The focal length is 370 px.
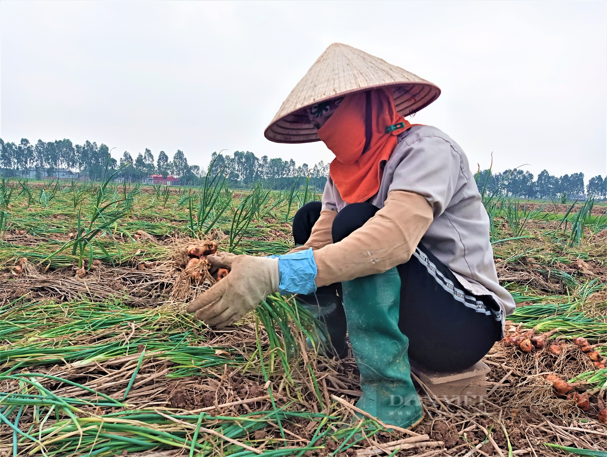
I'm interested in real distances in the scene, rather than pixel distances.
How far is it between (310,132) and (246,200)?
0.69m

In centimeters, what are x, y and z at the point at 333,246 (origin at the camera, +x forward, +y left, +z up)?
(96, -8, -5)

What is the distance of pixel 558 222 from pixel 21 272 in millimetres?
6125

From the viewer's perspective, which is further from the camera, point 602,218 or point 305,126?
point 602,218

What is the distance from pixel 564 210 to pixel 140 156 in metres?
50.7

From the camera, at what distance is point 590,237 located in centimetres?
364

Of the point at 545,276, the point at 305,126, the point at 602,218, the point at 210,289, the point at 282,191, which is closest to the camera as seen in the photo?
the point at 210,289

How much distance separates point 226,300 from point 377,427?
20.4 inches

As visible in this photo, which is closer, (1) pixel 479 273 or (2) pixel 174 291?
(1) pixel 479 273

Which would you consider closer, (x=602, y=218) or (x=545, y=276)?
(x=545, y=276)

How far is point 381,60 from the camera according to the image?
1.23 m

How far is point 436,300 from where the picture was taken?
1.04 m

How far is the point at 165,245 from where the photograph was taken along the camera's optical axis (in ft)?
8.39

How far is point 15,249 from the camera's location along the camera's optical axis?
7.25 ft

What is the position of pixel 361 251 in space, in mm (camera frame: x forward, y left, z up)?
(925, -146, -58)

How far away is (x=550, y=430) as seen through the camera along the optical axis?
3.44ft

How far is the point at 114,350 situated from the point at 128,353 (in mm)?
47

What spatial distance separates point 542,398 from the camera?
45.9 inches

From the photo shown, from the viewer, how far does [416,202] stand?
955mm

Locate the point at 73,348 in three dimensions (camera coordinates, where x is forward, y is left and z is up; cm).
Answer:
(122, 76, -39)

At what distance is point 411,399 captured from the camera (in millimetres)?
1018

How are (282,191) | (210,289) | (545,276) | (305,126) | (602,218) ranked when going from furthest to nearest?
(282,191), (602,218), (545,276), (305,126), (210,289)

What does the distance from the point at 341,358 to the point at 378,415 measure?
0.35m
